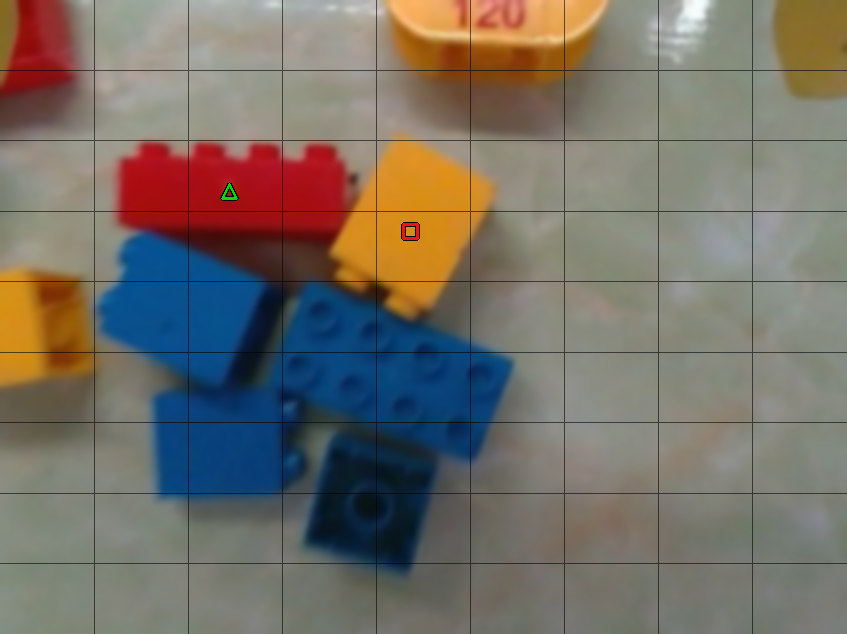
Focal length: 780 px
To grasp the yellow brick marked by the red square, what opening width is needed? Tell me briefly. Somewhere near 0.032 metres.
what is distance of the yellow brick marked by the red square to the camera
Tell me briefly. 0.212 metres.
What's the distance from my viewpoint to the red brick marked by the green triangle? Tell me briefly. Approximately 0.215 metres.
